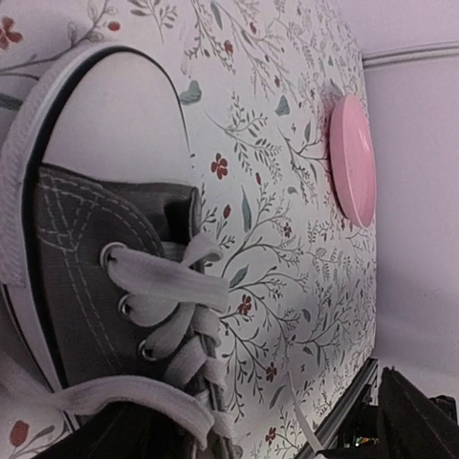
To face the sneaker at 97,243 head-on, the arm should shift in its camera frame up.
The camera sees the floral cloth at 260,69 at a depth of 25.4 cm.
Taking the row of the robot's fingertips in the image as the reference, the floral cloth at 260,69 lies above it.
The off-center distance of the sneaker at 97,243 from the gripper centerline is 4.8 cm to the left.
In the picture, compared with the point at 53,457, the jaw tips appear higher.
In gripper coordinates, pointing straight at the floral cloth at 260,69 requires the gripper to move up.
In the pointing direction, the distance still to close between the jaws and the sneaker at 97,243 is 0.8 cm.
